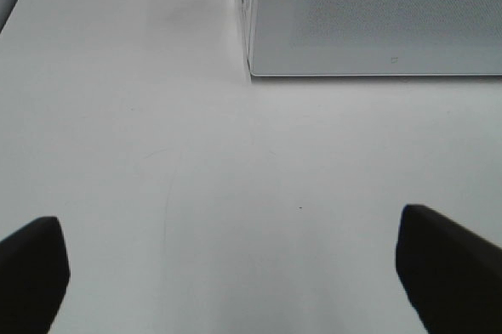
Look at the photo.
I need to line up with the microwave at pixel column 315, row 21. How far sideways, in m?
right: 0.098 m
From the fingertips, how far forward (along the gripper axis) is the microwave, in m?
about 0.395 m
